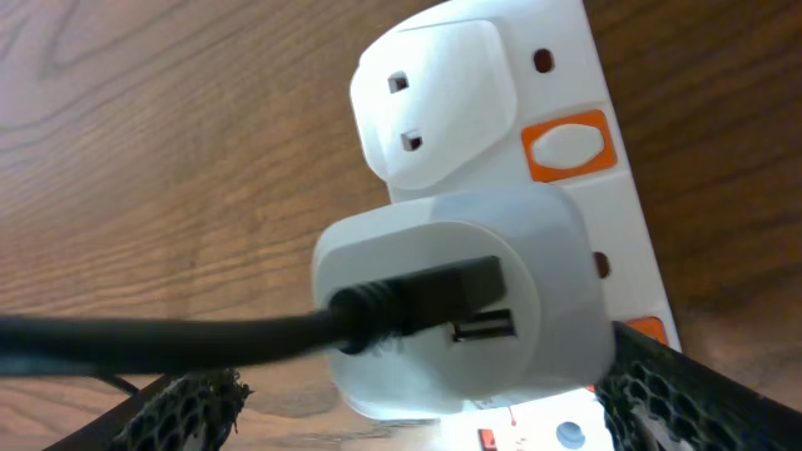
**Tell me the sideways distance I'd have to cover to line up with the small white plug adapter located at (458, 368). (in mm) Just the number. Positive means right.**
13

